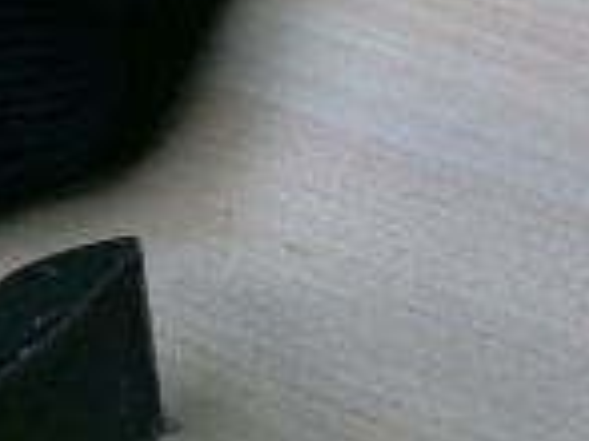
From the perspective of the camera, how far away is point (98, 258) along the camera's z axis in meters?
0.09

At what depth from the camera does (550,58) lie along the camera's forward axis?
119 mm

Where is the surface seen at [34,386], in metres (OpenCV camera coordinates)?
(-0.019, 0.013, 0.072)

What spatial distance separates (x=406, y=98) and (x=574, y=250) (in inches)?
1.26

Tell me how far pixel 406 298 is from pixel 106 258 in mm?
38

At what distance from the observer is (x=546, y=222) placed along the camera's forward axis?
0.354ft

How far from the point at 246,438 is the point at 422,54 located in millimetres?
58

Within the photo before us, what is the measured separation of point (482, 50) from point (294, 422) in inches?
2.27

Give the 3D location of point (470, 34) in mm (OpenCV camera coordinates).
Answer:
(25, -27, 123)

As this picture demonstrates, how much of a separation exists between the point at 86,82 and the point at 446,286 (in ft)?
0.17

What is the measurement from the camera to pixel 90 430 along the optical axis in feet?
0.26

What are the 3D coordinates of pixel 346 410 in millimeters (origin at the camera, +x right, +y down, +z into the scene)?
(6, 22, 102)

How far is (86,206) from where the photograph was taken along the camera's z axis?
0.12m

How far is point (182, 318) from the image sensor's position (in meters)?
0.11

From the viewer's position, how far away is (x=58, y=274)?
8.4cm

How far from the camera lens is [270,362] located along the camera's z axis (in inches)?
4.21

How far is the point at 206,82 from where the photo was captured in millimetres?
128
